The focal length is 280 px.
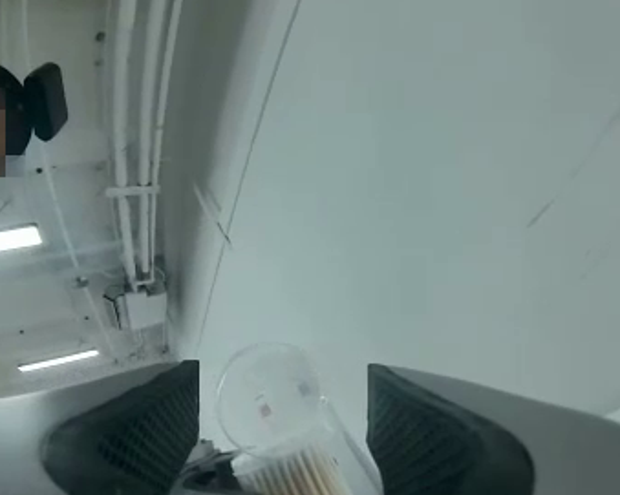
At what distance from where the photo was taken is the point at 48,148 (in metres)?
1.761

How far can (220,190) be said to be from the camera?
1663 mm

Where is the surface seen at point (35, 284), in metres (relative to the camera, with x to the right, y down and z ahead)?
(-3.171, 0.492, 2.339)

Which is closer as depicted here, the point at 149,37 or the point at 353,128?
the point at 353,128

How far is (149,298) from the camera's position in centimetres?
283.2

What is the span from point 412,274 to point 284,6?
116.8 cm

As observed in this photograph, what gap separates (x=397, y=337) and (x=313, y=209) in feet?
1.765

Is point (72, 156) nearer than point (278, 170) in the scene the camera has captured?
No

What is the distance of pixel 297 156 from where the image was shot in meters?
1.056

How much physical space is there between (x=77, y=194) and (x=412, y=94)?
296.2 centimetres

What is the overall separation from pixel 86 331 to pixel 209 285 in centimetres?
274.7

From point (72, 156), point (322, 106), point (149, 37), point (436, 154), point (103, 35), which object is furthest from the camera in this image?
point (72, 156)

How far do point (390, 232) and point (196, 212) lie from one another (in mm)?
1743

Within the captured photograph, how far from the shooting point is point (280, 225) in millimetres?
1222

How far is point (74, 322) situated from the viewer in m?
2.959

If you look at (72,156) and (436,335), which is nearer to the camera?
(436,335)

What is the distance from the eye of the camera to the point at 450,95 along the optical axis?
58.1cm

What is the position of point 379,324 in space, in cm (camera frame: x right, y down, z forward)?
(22.8, 25.2, 88.8)

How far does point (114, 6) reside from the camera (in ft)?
3.228

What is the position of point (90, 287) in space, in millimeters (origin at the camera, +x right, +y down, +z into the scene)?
(-2501, 505, 2612)

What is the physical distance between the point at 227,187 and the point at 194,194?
2.165ft

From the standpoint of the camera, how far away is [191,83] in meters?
1.834

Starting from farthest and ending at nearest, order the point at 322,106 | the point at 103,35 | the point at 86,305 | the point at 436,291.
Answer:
1. the point at 86,305
2. the point at 103,35
3. the point at 322,106
4. the point at 436,291
